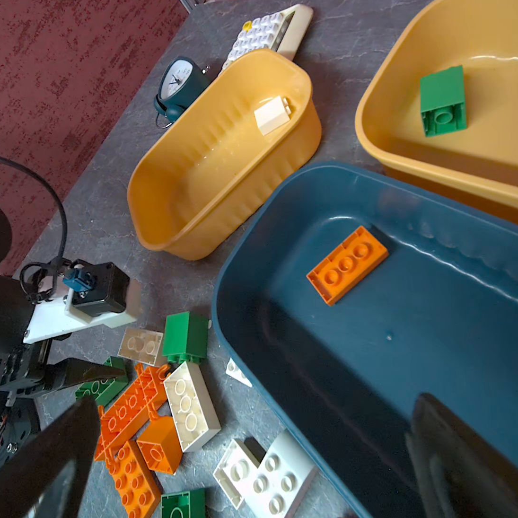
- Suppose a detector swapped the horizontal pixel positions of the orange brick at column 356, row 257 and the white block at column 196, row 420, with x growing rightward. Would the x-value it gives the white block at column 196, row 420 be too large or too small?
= too large
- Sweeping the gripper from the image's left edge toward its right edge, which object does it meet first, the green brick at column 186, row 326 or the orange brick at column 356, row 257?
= the green brick
